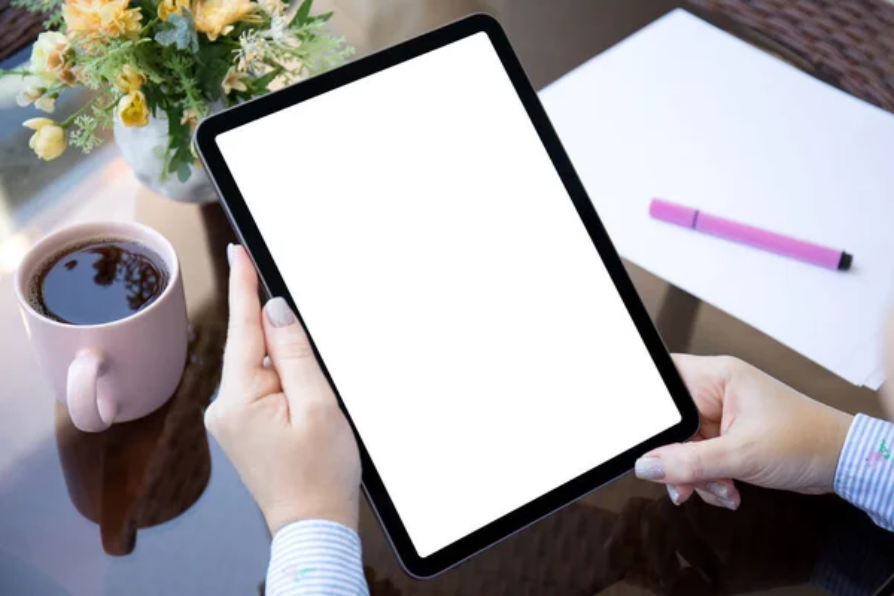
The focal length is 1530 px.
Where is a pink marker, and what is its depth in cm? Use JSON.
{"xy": [750, 236], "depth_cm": 98.1}
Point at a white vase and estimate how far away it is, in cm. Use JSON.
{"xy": [152, 164], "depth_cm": 92.4}
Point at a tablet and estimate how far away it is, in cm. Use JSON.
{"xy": [447, 288], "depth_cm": 81.7}
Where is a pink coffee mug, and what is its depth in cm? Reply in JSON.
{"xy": [111, 347], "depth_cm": 80.8}
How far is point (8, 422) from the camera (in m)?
0.865
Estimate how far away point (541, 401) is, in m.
0.817
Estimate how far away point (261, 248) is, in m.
0.783
